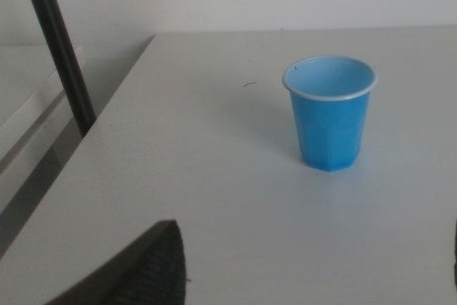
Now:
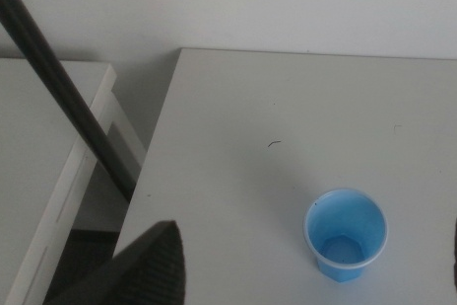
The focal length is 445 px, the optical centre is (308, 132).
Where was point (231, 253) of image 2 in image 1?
[203, 160]
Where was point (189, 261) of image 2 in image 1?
[153, 169]
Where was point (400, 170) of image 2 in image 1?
[383, 93]
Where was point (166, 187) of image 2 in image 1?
[131, 119]
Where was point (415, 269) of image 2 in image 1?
[413, 158]
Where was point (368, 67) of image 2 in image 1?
[341, 35]
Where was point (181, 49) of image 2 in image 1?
[155, 36]
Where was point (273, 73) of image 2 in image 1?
[247, 44]
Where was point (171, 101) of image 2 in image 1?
[142, 65]
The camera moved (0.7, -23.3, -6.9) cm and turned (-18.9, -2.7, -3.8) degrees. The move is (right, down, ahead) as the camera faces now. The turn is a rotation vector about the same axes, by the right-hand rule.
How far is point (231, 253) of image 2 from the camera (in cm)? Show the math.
Same point in image 1: (203, 160)
Lens distortion: small
With the camera's turn undone = (203, 160) rotated by (18.9, 2.7, 3.8) degrees = (225, 4)
Shift in y = 4 - 253 = -249 px
Pixels from centre = 4 - 132 = -128 px
Depth = (focal length * move down - pixels from centre * move ahead) / shift = (445 * (-23.3) - (-128) * (-6.9)) / (-249) = (-10368.5 - 883.2) / (-249) = -11251.7 / (-249) = 45.2 cm
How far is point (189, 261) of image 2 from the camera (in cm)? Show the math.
Same point in image 1: (153, 169)
Lens distortion: small
With the camera's turn undone = (153, 169) rotated by (18.9, 2.7, 3.8) degrees = (175, 10)
Shift in y = 10 - 261 = -251 px
Pixels from centre = 10 - 132 = -122 px
Depth = (focal length * move down - pixels from centre * move ahead) / shift = (445 * (-23.3) - (-122) * (-6.9)) / (-251) = (-10368.5 - 841.8) / (-251) = -11210.3 / (-251) = 44.7 cm
